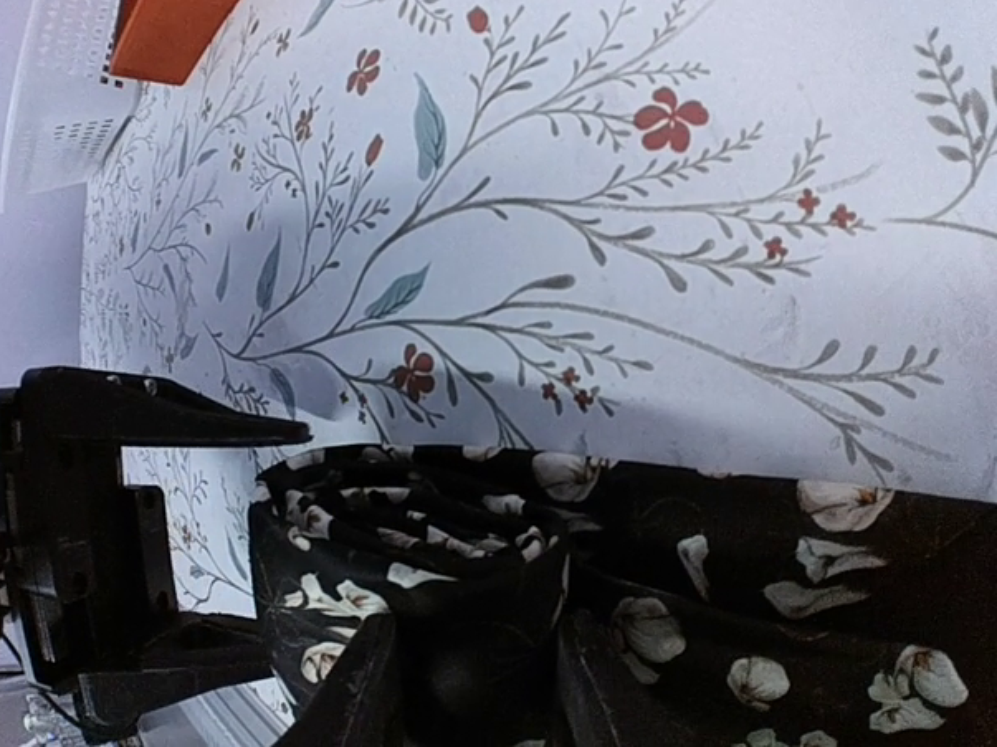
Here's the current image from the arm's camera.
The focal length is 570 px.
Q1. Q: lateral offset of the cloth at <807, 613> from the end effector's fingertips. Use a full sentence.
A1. The off-center distance of the cloth at <807, 613> from the gripper centerline is 5.6 cm right.

